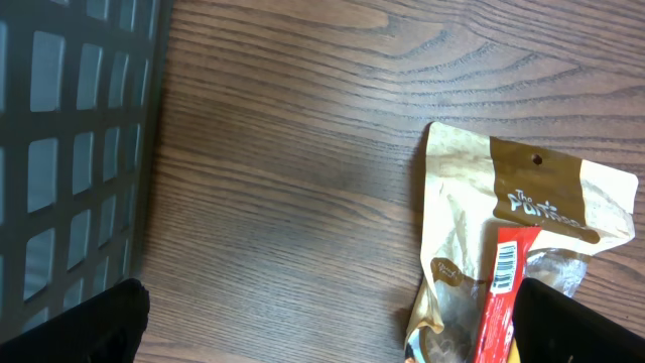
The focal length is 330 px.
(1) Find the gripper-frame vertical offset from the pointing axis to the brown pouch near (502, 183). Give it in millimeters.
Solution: The gripper's vertical error to the brown pouch near (502, 183), expressed in its own frame, is 21 mm down.
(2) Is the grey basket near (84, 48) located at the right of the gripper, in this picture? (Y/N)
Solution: N.
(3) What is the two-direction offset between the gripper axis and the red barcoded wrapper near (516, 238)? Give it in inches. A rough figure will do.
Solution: The gripper should go 5 in right and 2 in down.
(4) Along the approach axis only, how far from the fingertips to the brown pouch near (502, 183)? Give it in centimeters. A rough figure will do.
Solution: 12 cm ahead.
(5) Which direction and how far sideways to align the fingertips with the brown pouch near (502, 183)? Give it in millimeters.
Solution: 116 mm right, roughly.
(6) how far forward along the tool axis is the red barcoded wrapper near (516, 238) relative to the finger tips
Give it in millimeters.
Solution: 93 mm ahead.
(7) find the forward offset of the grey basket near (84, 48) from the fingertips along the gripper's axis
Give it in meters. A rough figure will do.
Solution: 0.08 m along the approach axis.
